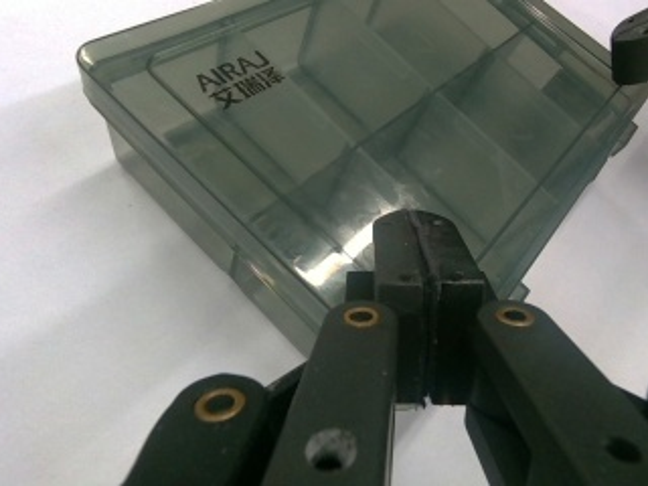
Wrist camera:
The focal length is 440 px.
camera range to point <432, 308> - 8.0 centimetres
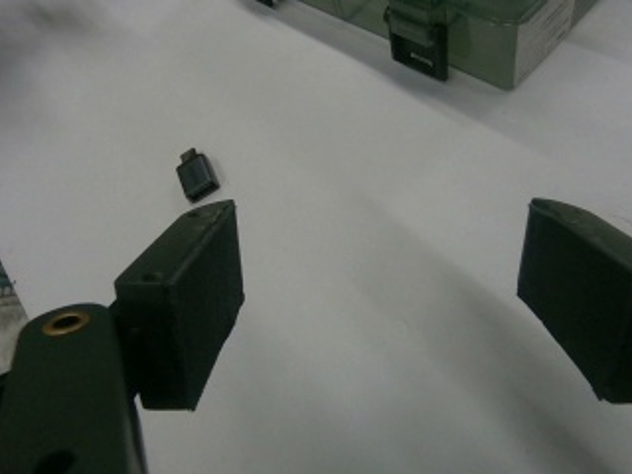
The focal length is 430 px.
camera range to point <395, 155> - 16.7 centimetres
